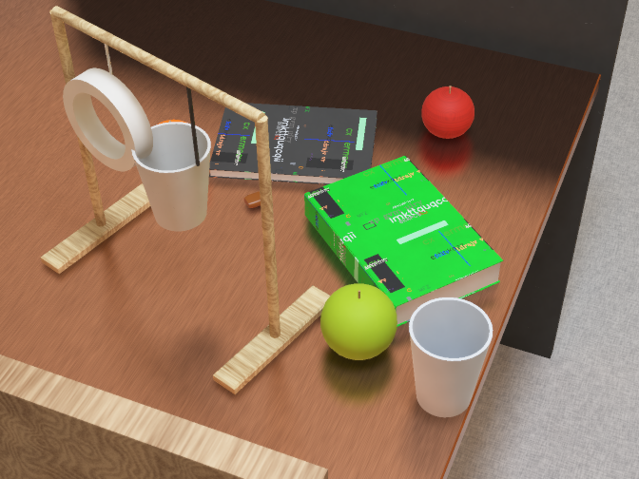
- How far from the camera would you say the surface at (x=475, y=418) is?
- around 1.87 metres
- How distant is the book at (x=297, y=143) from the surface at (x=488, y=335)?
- around 0.44 metres
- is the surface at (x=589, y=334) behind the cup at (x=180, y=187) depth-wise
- yes
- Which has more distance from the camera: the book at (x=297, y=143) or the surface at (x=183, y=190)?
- the book at (x=297, y=143)
